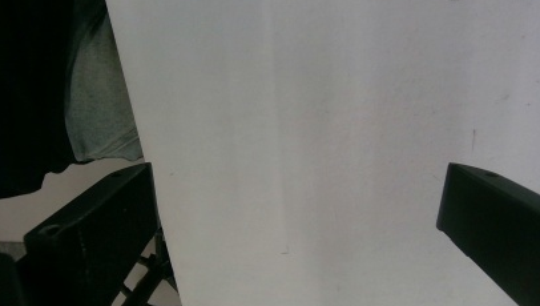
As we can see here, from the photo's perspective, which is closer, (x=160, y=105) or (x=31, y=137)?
(x=160, y=105)

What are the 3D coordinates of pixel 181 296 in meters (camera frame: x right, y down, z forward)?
(-0.078, 0.125, 0.251)

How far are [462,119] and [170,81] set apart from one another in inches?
7.88

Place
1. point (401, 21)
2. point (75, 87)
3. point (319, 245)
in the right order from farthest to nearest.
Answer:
1. point (75, 87)
2. point (319, 245)
3. point (401, 21)

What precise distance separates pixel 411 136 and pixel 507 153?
0.064 meters

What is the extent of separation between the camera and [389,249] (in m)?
0.219

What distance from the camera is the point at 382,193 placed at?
20.9 cm

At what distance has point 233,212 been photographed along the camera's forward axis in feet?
0.740

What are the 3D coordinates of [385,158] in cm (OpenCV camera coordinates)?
(8.1, 0.4, 20.2)

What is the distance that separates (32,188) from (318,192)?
13.50 inches

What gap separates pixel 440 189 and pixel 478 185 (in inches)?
5.46

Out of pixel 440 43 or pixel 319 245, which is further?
pixel 319 245

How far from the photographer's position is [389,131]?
19.7 centimetres

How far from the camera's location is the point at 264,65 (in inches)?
7.72

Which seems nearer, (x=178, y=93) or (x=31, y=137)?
(x=178, y=93)

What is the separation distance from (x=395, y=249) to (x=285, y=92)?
0.472 ft

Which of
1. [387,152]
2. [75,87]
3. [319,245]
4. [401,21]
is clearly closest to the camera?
[401,21]

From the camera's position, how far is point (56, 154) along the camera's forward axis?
32.6 cm

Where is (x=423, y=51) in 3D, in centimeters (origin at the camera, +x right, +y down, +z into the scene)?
(9.7, -6.5, 18.3)

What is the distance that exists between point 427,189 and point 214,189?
0.510 ft

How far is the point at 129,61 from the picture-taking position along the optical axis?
0.205 m

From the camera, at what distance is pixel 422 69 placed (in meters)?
0.186

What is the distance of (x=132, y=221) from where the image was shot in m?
0.079
